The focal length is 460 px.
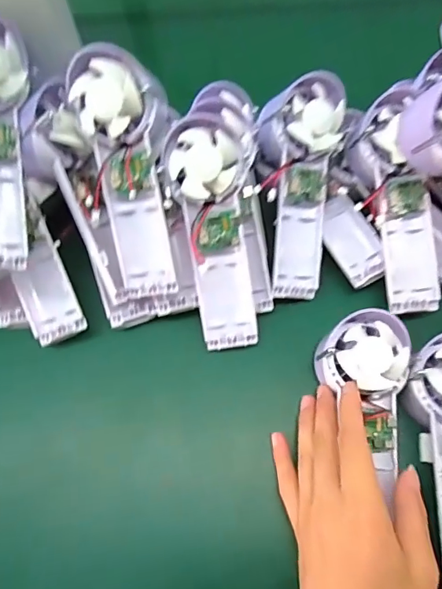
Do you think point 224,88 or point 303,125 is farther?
point 224,88

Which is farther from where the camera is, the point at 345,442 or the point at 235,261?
the point at 235,261

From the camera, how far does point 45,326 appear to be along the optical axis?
0.38 meters

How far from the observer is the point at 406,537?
271 millimetres

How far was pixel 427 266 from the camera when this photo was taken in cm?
37.6

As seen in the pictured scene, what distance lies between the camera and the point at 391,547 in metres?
0.25

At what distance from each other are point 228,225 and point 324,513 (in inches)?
8.17

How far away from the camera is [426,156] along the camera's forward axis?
0.34m

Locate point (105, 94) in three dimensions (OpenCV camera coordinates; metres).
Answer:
(-0.079, -0.137, 0.315)

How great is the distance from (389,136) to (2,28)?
0.976 ft

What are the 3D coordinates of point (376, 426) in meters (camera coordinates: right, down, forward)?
(0.111, 0.094, 0.328)

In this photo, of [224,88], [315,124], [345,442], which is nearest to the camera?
[345,442]

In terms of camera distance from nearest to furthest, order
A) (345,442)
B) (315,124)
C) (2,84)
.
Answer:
(345,442)
(2,84)
(315,124)

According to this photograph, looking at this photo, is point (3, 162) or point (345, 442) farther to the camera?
point (3, 162)

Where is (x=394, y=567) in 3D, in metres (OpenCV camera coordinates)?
(0.094, 0.148, 0.249)

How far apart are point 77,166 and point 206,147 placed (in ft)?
0.38

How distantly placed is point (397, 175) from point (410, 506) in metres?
0.25

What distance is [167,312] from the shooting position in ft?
1.24

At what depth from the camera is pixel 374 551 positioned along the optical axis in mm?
247

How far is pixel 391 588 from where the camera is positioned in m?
0.24

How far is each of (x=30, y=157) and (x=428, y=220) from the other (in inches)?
12.63

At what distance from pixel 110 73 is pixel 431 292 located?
0.966ft

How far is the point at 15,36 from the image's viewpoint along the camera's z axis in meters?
0.33
